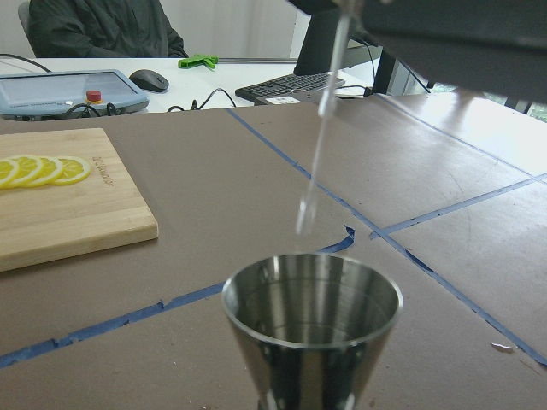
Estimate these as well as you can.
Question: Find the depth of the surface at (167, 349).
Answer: About 29.7 centimetres

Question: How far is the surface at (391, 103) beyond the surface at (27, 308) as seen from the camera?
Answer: About 62.0 centimetres

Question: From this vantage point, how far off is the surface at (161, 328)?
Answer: About 31.2 centimetres

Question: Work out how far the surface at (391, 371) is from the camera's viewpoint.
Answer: About 31.3 centimetres

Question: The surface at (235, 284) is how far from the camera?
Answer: About 19.5 centimetres

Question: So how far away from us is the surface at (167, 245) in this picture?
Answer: About 39.4 centimetres

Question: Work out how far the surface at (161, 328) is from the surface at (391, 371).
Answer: About 18.4 centimetres

